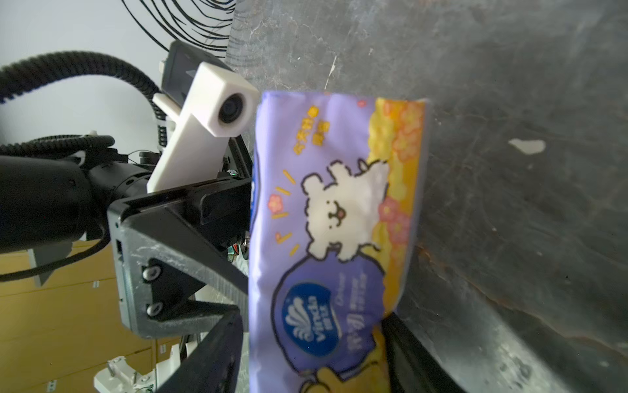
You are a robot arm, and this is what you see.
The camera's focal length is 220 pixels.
I want to know how far the spot at pixel column 122, row 272 is from the camera. Answer in cm. No need to be exact. Say it as you would aloud.
eleven centimetres
Could you check which is nearer to the camera, the spot at pixel column 396, row 219 or the spot at pixel column 120, row 208?
the spot at pixel column 396, row 219
Distance of the spot at pixel column 509, row 137 from the lens? Answer in cm. No need to be exact. Say it as you would aloud.
ten centimetres
Would you say the spot at pixel column 386, row 269 lies more than 2.8 centimetres from where the camera is? Return a boolean.
true
Less than 22 centimetres between the lens and the spot at pixel column 442, row 183? Return a boolean.
true
depth from camera for the spot at pixel column 113, row 33
Answer in cm. No need to be exact. Say it as you would aloud.
forty-one centimetres
What is the true 3D distance from the spot at pixel column 122, row 272 to the spot at pixel column 396, row 219? Answer in cm. No need to be exact. Say it as you would aloud.
thirteen centimetres
